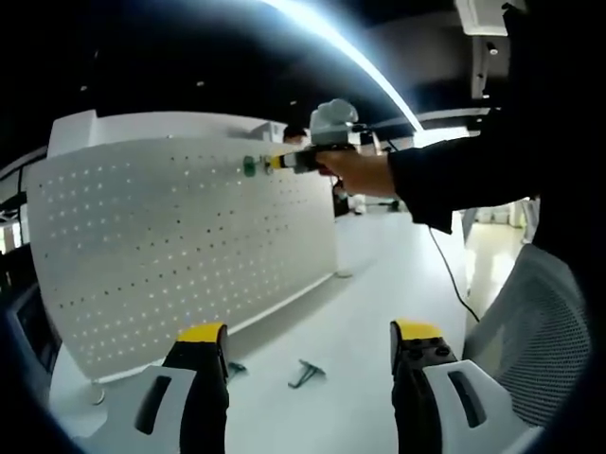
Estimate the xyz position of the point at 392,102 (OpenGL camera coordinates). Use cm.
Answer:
(182.0, 270.9, -332.5)

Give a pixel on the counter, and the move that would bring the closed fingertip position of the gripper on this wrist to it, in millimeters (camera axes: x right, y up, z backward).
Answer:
(360, 312), offset (113, -116, -252)

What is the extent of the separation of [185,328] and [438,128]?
5.87 metres

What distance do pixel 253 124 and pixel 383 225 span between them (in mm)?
2876

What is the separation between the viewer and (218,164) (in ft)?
1.05

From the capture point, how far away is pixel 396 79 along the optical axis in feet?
8.27

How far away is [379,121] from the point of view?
4.14 metres

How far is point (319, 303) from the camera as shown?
0.44 metres

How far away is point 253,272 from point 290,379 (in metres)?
0.22

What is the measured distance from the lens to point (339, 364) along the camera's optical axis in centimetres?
24.4

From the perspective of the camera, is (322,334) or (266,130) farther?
(266,130)

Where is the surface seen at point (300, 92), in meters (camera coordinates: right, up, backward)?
(-0.090, 2.285, -2.742)

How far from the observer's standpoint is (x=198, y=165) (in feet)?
0.96

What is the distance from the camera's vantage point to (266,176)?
0.40 meters

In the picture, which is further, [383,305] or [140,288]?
[383,305]

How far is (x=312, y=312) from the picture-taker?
404mm

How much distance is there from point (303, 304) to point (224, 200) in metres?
0.28

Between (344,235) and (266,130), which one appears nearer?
(344,235)
